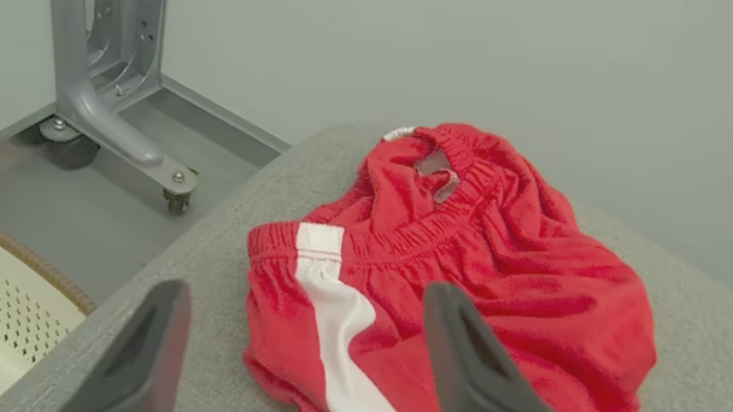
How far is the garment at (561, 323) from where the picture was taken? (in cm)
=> 24.6 cm.
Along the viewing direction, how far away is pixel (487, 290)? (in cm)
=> 28.2 cm.
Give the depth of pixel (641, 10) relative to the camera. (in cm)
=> 59.0 cm.
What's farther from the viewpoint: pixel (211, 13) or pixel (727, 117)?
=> Pixel (211, 13).
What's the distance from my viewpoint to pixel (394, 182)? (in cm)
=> 32.0 cm.
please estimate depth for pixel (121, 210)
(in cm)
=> 72.4 cm.
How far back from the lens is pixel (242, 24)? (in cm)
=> 75.5 cm.
